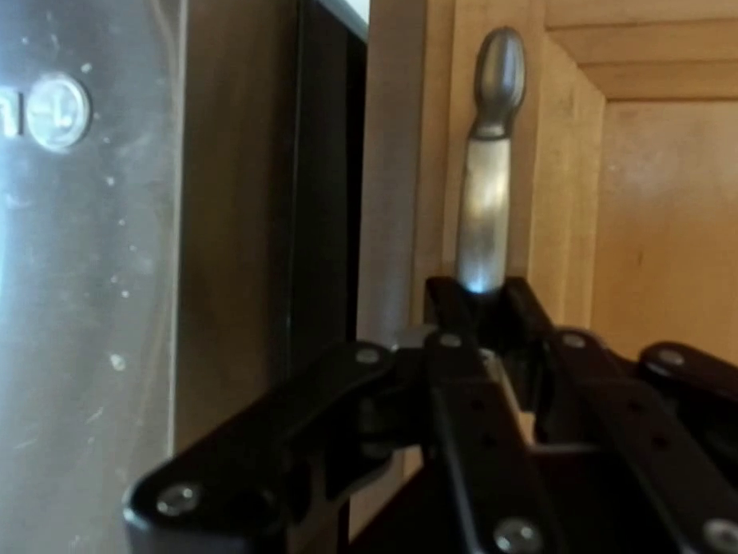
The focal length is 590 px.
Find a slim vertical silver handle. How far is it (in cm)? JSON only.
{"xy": [482, 235], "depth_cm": 16.2}
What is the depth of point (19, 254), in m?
0.153
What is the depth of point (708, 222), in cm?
20.4
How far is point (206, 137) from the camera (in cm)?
15.7
